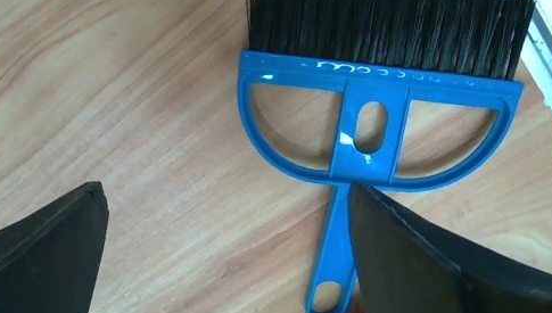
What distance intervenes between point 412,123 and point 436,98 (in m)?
0.014

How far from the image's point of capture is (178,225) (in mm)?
212

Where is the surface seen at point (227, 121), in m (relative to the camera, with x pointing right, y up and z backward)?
(-0.020, 0.014, -0.195)

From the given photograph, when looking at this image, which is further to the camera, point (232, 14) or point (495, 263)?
point (232, 14)

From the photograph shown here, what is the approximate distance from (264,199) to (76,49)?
98 millimetres

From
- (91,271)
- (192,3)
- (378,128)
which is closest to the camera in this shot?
(91,271)

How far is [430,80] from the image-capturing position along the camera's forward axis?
0.189 metres

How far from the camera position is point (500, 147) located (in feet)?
0.693

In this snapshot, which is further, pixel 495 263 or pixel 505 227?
pixel 505 227

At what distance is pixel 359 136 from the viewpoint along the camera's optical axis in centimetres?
20.2

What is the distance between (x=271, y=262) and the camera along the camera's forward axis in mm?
224

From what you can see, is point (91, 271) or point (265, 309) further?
point (265, 309)

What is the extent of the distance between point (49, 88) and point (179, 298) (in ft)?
0.369

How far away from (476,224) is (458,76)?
7.3cm

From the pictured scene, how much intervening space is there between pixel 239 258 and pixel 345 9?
117 mm

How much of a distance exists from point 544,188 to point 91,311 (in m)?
0.211

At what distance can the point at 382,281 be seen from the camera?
117mm

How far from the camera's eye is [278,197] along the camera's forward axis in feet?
0.692

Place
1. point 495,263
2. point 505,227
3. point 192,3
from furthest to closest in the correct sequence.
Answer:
point 505,227
point 192,3
point 495,263

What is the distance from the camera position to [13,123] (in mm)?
186

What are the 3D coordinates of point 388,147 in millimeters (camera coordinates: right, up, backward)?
(44, 4, -200)

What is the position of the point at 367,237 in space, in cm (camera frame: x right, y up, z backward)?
(2.3, -2.1, -13.1)

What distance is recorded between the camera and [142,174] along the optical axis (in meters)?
0.200
